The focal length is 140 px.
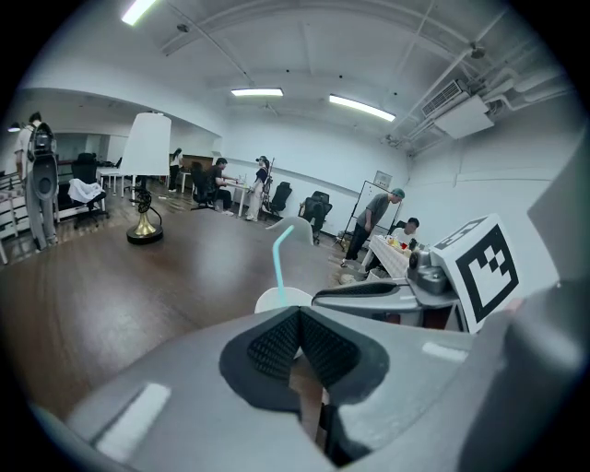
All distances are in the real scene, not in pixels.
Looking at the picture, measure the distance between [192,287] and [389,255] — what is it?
1.639 meters

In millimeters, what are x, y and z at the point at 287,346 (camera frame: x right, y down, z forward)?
(-6, 78, 85)

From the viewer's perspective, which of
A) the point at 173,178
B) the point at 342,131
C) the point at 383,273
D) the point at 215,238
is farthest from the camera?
the point at 173,178

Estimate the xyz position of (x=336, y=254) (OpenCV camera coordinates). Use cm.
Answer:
(82.2, 35.4, 279.3)

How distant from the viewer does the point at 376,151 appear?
2908 mm

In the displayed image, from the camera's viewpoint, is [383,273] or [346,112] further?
[346,112]

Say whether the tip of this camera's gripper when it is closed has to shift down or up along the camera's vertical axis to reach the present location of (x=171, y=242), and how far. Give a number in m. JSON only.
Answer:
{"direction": "up", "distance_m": 0.037}

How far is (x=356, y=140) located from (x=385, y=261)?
3188 mm

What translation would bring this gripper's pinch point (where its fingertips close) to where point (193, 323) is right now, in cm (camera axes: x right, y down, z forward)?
(-18.8, 9.6, 7.8)

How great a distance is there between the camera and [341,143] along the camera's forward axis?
3043mm

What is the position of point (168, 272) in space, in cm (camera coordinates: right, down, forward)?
(-30.6, 8.3, 25.9)

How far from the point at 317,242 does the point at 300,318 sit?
3033 mm

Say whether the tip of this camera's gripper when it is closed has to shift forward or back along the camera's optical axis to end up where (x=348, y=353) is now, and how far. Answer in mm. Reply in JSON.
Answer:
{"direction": "back", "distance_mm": 53}

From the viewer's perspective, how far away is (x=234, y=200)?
13.275 feet

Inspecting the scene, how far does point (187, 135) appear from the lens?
3.214 meters

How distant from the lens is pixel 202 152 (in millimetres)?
3702

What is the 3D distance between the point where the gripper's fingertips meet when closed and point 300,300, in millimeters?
119

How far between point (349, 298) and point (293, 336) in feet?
0.211

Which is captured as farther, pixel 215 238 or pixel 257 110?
pixel 257 110

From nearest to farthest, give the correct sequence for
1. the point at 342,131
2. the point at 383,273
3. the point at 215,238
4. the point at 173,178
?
the point at 215,238 → the point at 383,273 → the point at 342,131 → the point at 173,178

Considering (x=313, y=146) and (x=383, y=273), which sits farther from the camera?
(x=313, y=146)

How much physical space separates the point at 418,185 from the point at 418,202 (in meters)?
0.456

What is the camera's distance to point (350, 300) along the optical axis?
0.119 meters

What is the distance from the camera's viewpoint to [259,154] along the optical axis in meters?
3.564

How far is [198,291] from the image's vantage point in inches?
9.93

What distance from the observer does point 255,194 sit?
3.055 metres

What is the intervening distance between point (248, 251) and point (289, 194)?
11.418ft
